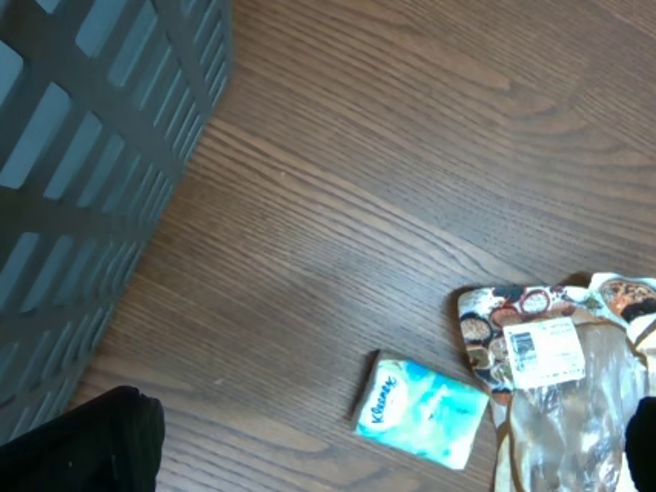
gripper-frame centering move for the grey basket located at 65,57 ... Left: 78 millimetres, then up: 59 millimetres.
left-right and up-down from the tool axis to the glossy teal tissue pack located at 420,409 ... Right: 20 millimetres, then down: 158 millimetres.
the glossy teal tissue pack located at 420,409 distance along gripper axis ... 161 millimetres.
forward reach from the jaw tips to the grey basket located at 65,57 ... 57 millimetres.
